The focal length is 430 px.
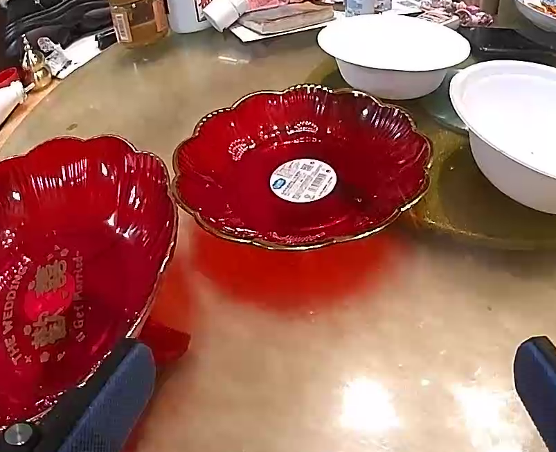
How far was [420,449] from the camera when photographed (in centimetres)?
18.7

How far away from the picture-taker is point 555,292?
9.24 inches

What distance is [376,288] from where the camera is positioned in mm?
258

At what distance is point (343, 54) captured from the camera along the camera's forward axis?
1.042 ft

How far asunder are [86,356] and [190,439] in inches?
2.80

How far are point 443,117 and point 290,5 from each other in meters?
0.300

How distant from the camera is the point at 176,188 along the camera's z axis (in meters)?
0.249

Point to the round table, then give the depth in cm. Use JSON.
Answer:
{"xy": [424, 351], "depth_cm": 22.5}

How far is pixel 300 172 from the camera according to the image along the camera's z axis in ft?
0.935

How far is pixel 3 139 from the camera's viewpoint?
0.451m

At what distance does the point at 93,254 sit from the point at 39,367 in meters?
0.080

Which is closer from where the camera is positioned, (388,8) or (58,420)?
(58,420)

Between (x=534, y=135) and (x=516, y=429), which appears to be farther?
(x=534, y=135)

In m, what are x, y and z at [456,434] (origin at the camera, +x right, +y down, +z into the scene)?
(0.089, 0.110, 0.189)

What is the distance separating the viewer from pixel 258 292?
0.870 ft

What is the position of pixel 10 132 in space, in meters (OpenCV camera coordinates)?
(-0.347, -0.114, 0.459)

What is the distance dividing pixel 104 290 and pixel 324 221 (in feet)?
0.454

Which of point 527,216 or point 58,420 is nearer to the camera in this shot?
point 58,420
